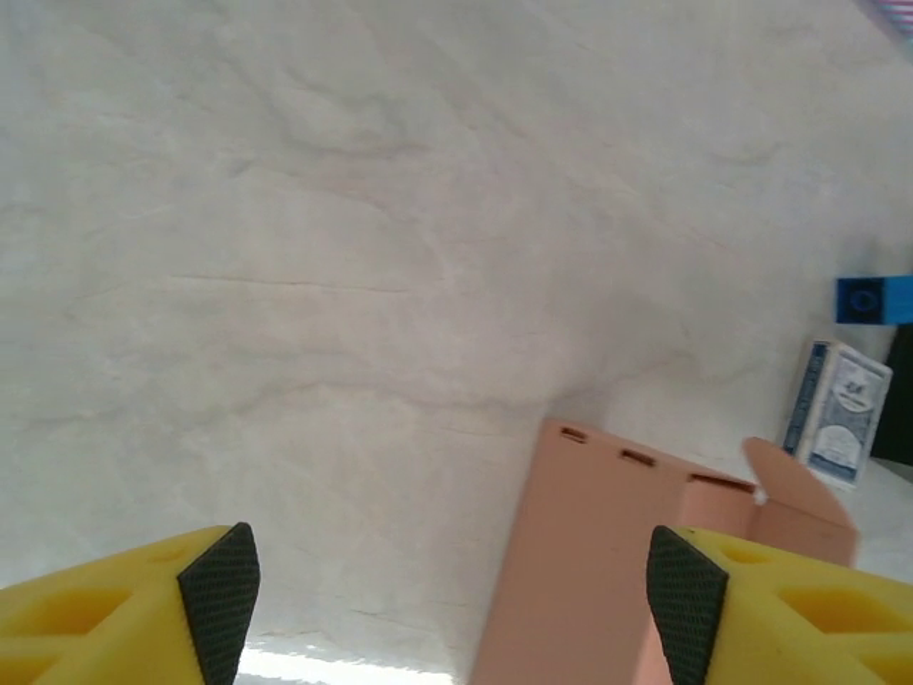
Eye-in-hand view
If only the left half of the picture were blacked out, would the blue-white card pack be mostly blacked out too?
no
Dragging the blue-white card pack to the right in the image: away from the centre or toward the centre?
away from the centre
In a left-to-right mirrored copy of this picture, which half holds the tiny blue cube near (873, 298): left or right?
left
